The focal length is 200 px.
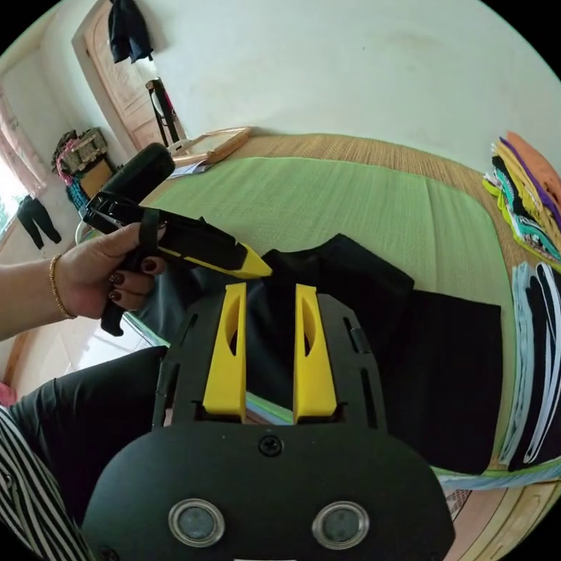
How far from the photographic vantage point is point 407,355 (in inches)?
13.45

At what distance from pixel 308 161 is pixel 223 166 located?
0.49m

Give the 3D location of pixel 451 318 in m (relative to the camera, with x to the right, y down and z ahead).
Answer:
(0.387, 0.080, 0.352)

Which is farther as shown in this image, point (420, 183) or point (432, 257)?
point (420, 183)

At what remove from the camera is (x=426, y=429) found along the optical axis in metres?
0.26

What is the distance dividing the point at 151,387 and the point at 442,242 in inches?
34.69

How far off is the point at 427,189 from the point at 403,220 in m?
0.28

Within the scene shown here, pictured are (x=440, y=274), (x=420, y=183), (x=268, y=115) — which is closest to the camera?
(x=440, y=274)

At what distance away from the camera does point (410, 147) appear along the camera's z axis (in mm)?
896

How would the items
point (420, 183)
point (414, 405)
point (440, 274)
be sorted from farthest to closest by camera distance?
1. point (420, 183)
2. point (440, 274)
3. point (414, 405)

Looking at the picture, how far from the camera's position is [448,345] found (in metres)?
0.33

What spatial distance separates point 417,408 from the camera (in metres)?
0.28

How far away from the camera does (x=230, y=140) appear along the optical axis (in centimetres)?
111.0

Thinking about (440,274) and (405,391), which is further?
(440,274)

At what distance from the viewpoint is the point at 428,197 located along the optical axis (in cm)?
63.4

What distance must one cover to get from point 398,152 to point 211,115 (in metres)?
1.39

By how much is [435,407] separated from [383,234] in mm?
483

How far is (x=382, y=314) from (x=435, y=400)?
0.21 meters

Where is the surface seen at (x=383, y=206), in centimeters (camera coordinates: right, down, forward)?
(36.5, -26.4, 63.6)

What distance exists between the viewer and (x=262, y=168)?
0.93m

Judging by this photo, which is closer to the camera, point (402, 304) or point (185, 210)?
point (402, 304)

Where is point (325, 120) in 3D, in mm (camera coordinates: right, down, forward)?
(283, -996, 1017)

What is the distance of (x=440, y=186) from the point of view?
2.184 ft
